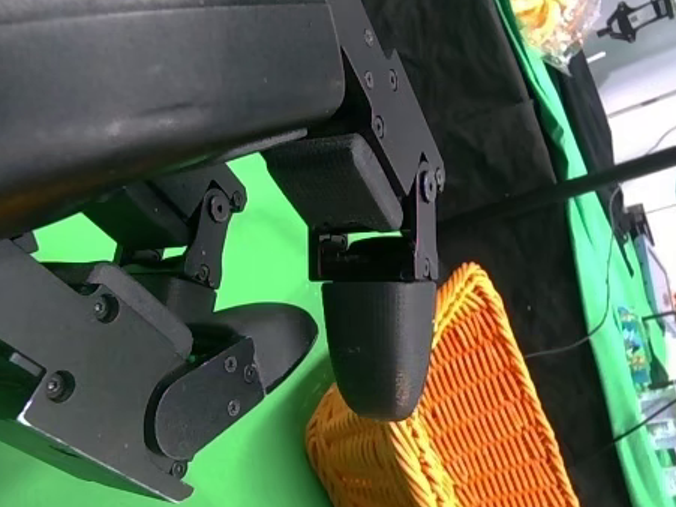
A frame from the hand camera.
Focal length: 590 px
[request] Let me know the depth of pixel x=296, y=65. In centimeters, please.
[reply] 8.7 cm
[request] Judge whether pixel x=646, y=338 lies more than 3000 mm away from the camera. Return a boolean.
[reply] false
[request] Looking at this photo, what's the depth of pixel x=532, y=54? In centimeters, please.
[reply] 82.3 cm
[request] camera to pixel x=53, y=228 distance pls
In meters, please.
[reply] 0.236 m
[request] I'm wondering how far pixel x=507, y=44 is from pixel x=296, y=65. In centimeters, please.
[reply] 75.7 cm
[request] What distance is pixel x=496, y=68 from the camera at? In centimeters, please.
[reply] 78.1 cm
